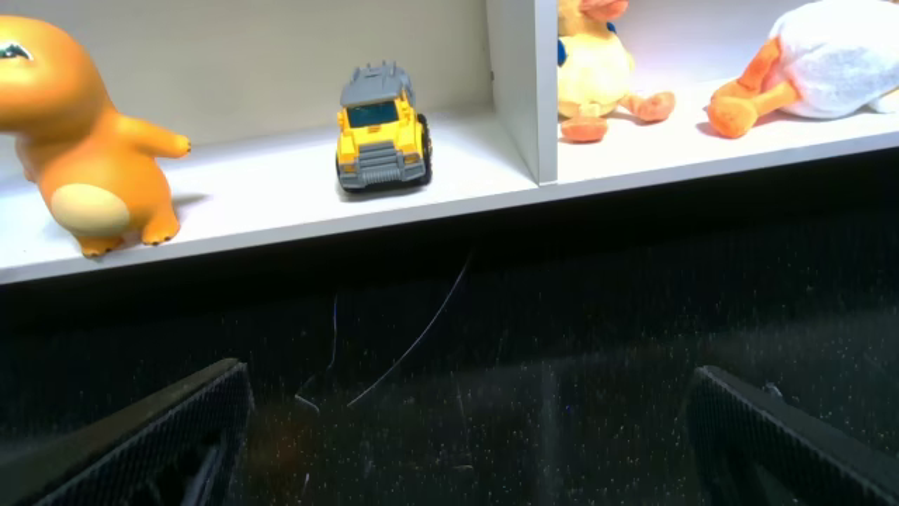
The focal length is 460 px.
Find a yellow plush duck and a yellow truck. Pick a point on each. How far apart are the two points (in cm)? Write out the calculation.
Yellow plush duck: pixel (597, 70), depth ≈ 34.4 cm
Yellow truck: pixel (382, 128), depth ≈ 29.4 cm
Offset in the image plane ≈ 16.7 cm
Depth offset = 34.4 - 29.4 = 5.0 cm
Straight-line distance = √(offset in the image plane² + depth offset²) = √(16.7² + 5.0²) = 17.4 cm
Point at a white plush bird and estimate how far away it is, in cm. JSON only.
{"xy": [829, 63], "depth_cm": 28.3}
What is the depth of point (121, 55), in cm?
41.9
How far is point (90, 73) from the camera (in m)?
0.258
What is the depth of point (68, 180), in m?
0.261
